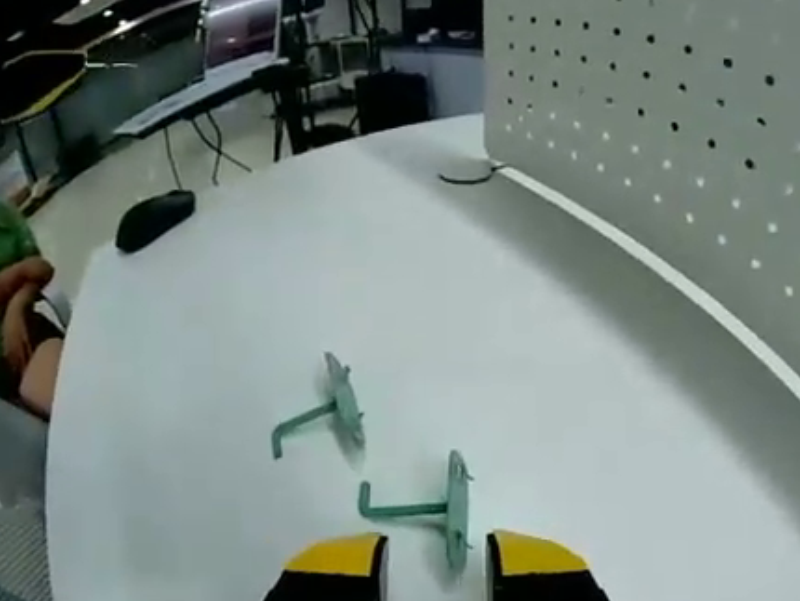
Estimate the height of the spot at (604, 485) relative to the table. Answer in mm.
about 0 mm
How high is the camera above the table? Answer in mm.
about 147 mm
